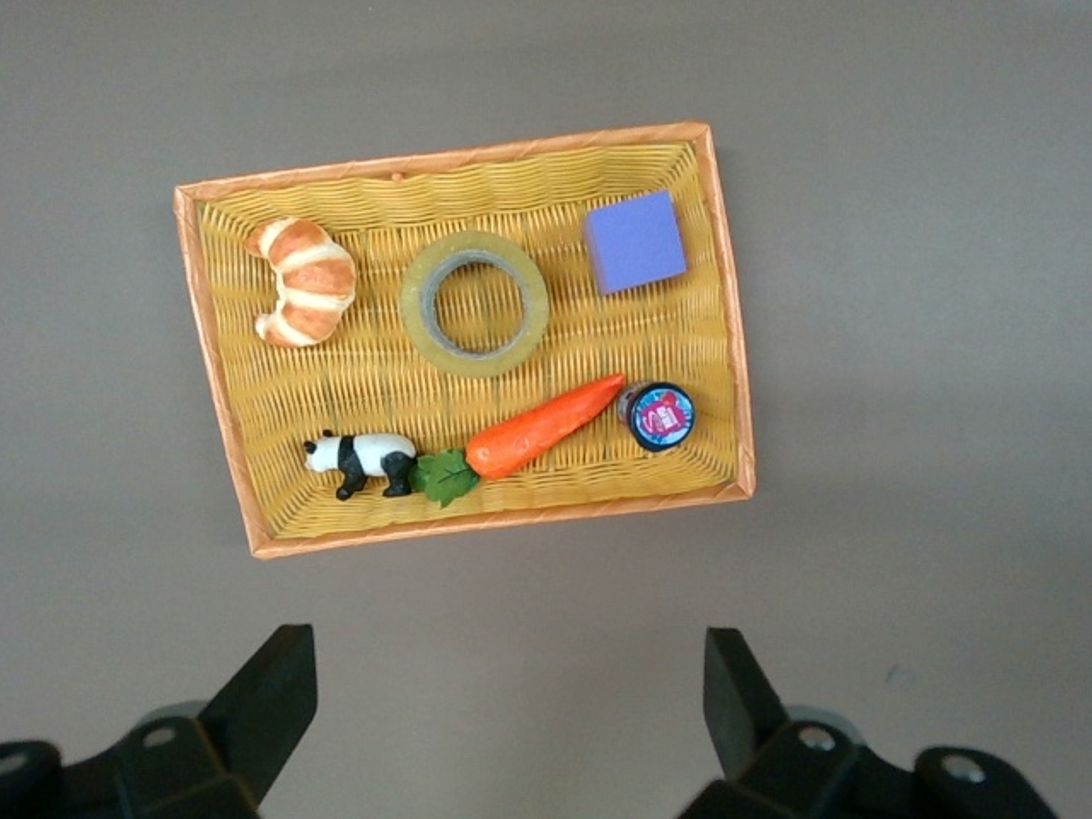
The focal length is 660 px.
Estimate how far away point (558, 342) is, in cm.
55.2
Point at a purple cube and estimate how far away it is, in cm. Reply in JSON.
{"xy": [635, 243], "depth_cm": 48.2}
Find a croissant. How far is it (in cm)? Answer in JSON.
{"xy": [313, 265], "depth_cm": 49.3}
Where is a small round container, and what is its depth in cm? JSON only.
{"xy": [654, 408], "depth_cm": 47.5}
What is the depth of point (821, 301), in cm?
55.7
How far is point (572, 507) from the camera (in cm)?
51.7
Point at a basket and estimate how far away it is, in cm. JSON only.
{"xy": [365, 379], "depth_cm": 55.3}
